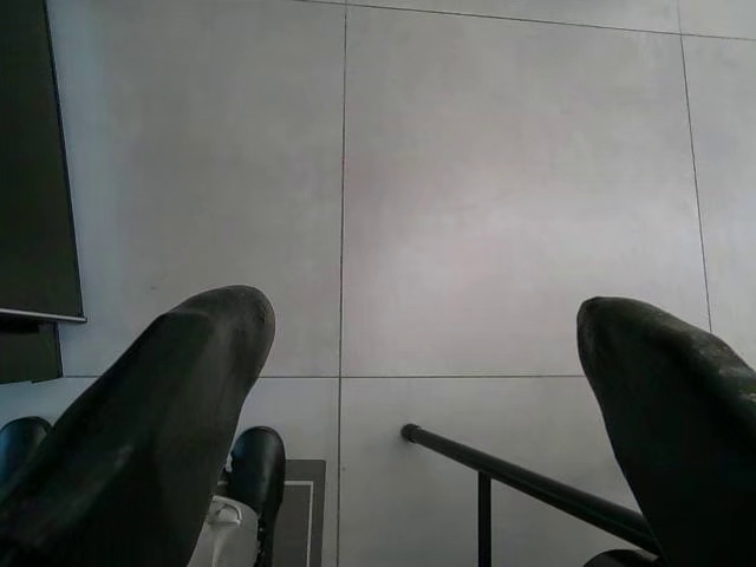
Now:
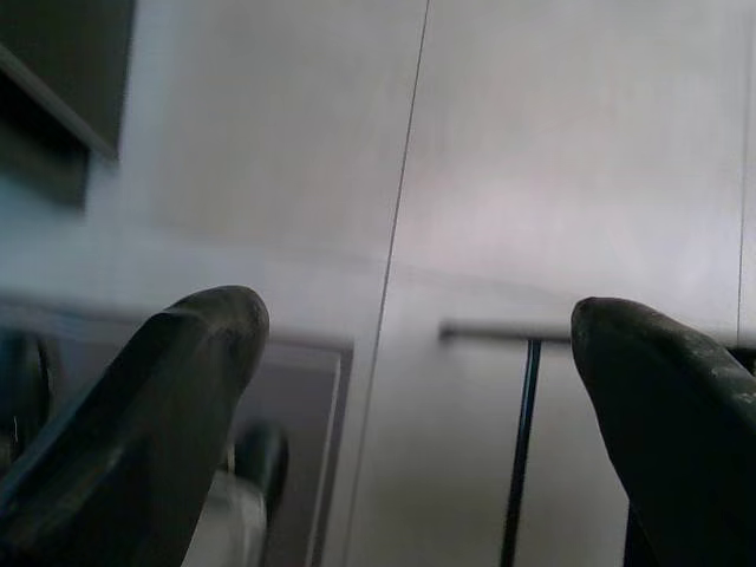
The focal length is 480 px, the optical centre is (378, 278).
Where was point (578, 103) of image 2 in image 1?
[514, 169]
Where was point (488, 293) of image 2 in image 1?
[448, 380]
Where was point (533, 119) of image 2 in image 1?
[469, 194]
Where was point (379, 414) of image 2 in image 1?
[352, 524]
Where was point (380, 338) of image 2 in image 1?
[343, 445]
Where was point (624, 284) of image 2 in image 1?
hidden
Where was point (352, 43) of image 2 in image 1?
[271, 145]
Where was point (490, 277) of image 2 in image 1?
[447, 364]
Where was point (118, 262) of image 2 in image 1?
hidden
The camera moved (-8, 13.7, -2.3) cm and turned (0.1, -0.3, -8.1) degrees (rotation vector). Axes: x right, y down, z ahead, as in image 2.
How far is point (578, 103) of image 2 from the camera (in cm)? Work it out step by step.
Same point in image 1: (514, 169)
Lens distortion: small
With the camera's turn undone = (514, 169) rotated by (-0.1, 0.3, 8.1) degrees = (531, 190)
Parallax in y = 190 - 103 = 87 px
Pixels from centre = 190 - 278 = -88 px
Depth = (focal length · move down - pixels from centre · move ahead) / parallax = (480 · 13.7 - (-88) · (-2.3)) / 87 = (6576 - 202.4) / 87 = 6373.6 / 87 = 73.3 cm
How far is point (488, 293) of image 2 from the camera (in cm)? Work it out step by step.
Same point in image 1: (448, 380)
Lens distortion: small
With the camera's turn undone = (448, 380) rotated by (-0.1, 0.3, 8.1) degrees = (435, 390)
Parallax in y = 390 - 293 = 97 px
Pixels from centre = 390 - 278 = 112 px
Depth = (focal length · move down - pixels from centre · move ahead) / parallax = (480 · 13.7 - 112 · (-2.3)) / 97 = (6576 - (-257.6)) / 97 = 6833.6 / 97 = 70.4 cm
